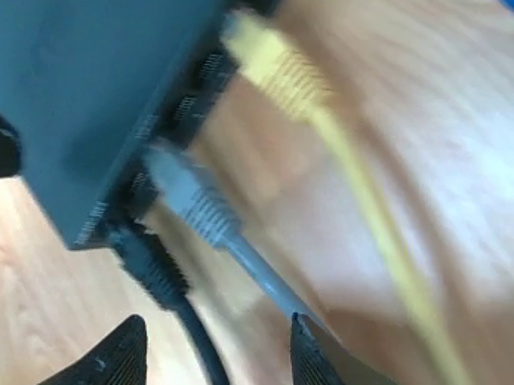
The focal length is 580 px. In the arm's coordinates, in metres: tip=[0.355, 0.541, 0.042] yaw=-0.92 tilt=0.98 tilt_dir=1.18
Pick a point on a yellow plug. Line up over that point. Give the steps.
Yellow plug: at (274, 64)
Going straight down, the gripper lands at: (266, 316)
Error right in the image ≈ 0.015 m
Error up in the image ≈ 0.066 m
Image right, in the arm's axes = (cos(yaw), sin(yaw)) = (cos(-0.92), sin(-0.92)) = (0.606, -0.796)
Image up, in the arm's axes = (-sin(yaw), cos(yaw)) = (0.796, 0.606)
Move = error right × image right + error up × image up = 0.015 × (0.606, -0.796) + 0.066 × (0.796, 0.606) = (0.062, 0.028) m
New position = tip + move = (0.355, 0.541) + (0.062, 0.028) = (0.417, 0.569) m
Length of the move = √(0.062² + 0.028²) = 0.068 m
Lined up before the move (within 0.02 m)? 0.068 ≥ 0.02, so no
